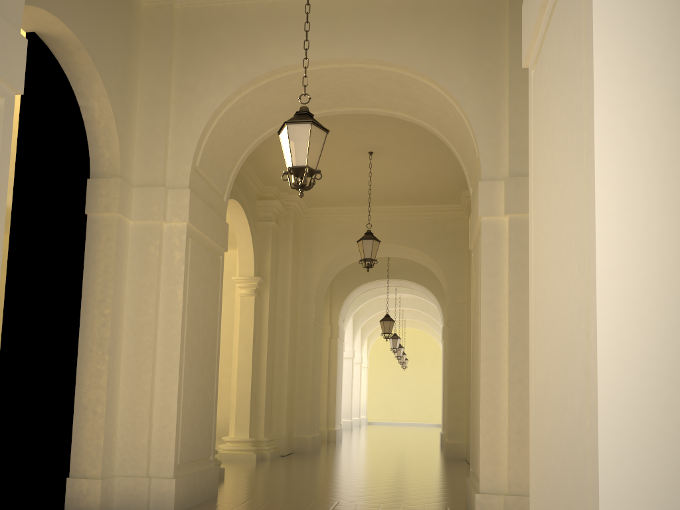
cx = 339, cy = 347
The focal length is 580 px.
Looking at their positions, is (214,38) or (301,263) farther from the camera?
(301,263)

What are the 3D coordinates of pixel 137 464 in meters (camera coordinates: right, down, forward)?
(-2.42, 1.40, 6.97)

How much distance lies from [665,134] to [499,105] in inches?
202

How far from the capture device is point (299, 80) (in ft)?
25.1

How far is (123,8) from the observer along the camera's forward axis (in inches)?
278

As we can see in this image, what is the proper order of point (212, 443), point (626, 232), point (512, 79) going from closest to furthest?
point (626, 232) → point (512, 79) → point (212, 443)

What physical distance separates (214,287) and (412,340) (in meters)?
34.3

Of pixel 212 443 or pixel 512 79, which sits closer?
pixel 512 79

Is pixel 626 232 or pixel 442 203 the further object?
pixel 442 203

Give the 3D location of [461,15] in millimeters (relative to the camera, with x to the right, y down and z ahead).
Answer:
(1473, -4015, 7028)

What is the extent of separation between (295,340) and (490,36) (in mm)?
9704

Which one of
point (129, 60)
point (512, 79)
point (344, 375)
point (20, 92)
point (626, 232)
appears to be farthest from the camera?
point (344, 375)

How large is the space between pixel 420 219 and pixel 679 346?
45.4ft

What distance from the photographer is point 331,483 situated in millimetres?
9866

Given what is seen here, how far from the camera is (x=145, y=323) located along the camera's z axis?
23.4 feet

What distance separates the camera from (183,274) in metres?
7.22

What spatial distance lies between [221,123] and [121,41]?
146 cm

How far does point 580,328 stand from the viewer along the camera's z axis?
239 cm

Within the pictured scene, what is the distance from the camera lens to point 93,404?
6802 millimetres

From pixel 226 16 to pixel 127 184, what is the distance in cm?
256

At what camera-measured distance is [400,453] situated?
16.0m

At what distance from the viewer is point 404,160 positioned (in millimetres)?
12513

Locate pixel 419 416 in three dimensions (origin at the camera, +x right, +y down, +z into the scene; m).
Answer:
(5.63, 4.84, 41.27)
